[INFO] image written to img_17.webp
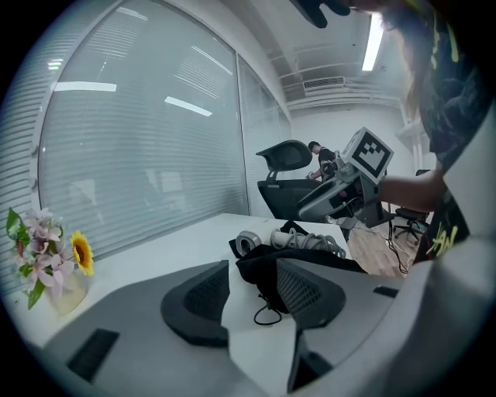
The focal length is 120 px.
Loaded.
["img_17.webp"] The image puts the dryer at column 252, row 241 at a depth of 23.6cm.
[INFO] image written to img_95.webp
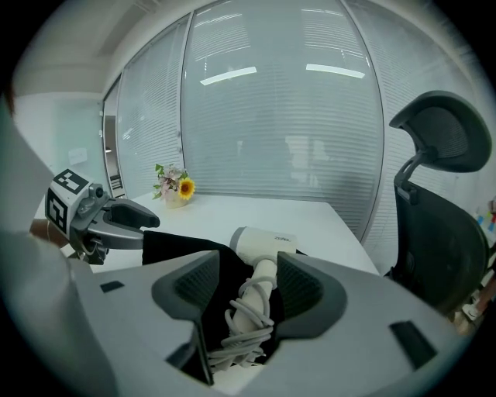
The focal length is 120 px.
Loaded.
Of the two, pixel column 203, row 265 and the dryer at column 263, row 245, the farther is the dryer at column 263, row 245.
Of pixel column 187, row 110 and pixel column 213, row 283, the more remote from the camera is pixel column 187, row 110.
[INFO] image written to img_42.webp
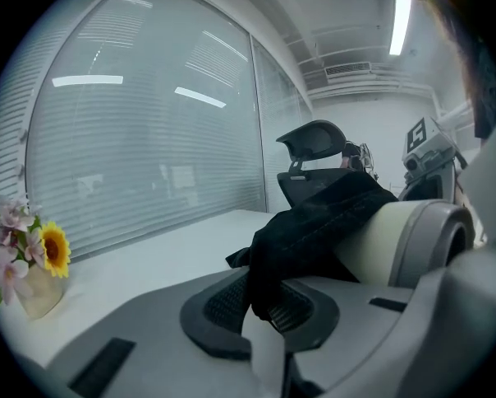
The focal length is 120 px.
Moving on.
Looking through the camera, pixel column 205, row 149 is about 50.7cm away.
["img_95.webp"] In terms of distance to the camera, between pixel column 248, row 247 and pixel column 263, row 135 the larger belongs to pixel column 263, row 135.
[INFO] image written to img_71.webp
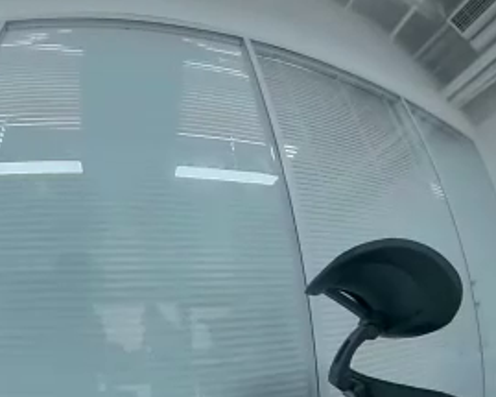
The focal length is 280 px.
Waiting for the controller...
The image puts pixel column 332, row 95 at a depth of 143.4cm.
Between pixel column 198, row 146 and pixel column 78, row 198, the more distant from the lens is pixel column 198, row 146.
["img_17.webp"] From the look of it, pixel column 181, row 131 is 46.3cm from the camera.
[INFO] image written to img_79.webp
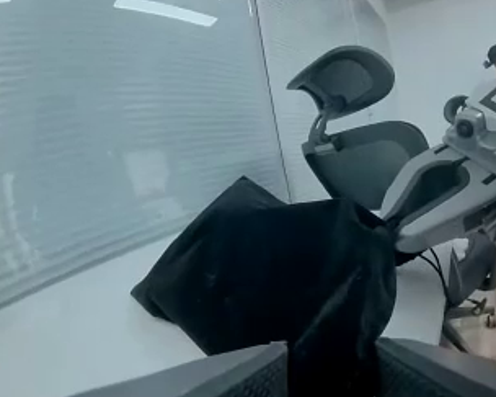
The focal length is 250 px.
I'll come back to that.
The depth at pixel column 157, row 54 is 64.3cm.
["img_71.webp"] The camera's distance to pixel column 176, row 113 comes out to 93.4cm.
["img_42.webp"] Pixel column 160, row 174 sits 37.2cm from the camera.
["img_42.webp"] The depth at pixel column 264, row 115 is 82.0cm.
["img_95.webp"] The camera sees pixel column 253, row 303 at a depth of 10.5cm.
